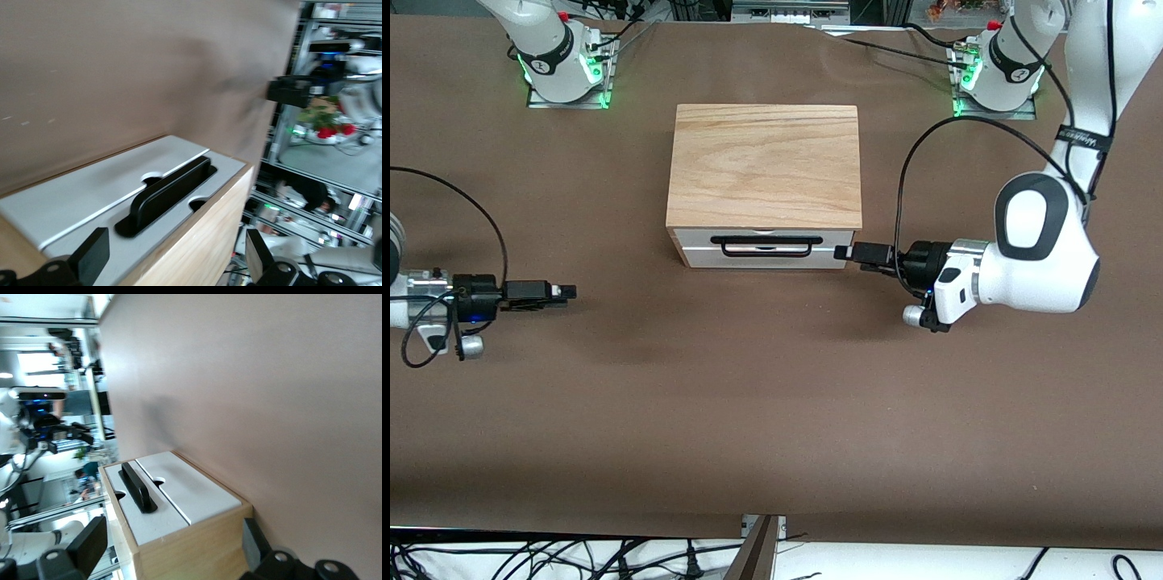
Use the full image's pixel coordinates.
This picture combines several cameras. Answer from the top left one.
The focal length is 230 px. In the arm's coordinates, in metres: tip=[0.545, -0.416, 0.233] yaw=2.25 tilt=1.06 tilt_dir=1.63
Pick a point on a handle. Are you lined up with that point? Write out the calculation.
Handle: pixel (168, 193)
Where the gripper would land if lowered vertically: (19, 135)
Error right in the image: about 0.074 m
Error up in the image: about -0.072 m
Image right, in the arm's axes = (cos(yaw), sin(yaw)) = (cos(2.25), sin(2.25)) = (-0.628, 0.778)
Image up, in the arm's axes = (-sin(yaw), cos(yaw)) = (-0.778, -0.628)
Move = error right * image right + error up * image up = 0.074 * (-0.628, 0.778) + (-0.072) * (-0.778, -0.628) = (0.010, 0.103) m
New position = tip + move = (0.545, -0.416) + (0.010, 0.103) = (0.555, -0.313) m
Length of the move = sqrt(0.010^2 + 0.103^2) = 0.103 m
Lined up (within 0.02 m)? 0.103 >= 0.02, so no
